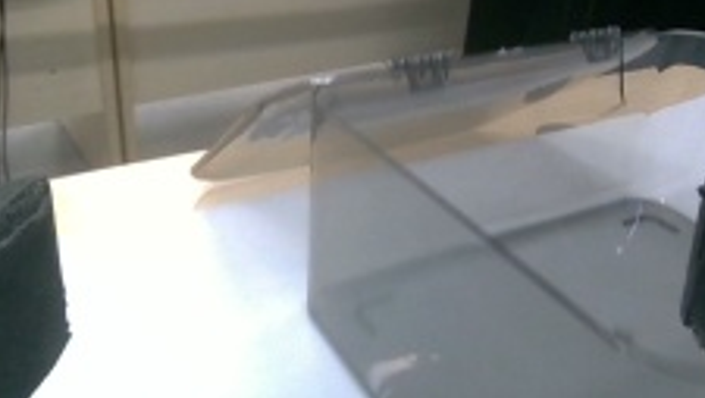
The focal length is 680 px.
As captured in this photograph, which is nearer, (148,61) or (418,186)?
(418,186)

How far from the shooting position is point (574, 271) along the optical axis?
1.086 feet

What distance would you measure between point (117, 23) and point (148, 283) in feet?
3.950

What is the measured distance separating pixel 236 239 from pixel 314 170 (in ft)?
0.313

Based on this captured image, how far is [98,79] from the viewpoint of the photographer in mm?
1393

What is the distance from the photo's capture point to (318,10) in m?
1.612

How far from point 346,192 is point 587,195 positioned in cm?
20.7

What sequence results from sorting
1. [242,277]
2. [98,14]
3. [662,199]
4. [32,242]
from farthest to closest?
[98,14], [662,199], [242,277], [32,242]

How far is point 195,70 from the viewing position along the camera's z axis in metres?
1.520

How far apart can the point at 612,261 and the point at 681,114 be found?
0.304 feet

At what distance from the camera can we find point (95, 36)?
1341mm

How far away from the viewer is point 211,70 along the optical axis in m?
1.540

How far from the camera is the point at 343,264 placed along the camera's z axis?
0.248 metres

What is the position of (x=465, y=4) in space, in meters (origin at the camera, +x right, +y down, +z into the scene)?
(0.304, -0.532, 1.854)

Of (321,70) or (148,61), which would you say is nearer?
(148,61)

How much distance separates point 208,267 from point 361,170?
0.394ft

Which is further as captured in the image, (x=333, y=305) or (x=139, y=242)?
(x=139, y=242)

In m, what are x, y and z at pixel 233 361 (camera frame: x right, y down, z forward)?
(-0.046, 0.062, 0.262)

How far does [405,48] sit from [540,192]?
4.947 ft

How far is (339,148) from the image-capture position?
9.00 inches

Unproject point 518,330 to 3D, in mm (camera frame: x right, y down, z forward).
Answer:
(40, 32, 170)

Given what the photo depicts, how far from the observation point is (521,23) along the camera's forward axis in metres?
1.477

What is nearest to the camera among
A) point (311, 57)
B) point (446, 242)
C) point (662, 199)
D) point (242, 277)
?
point (446, 242)
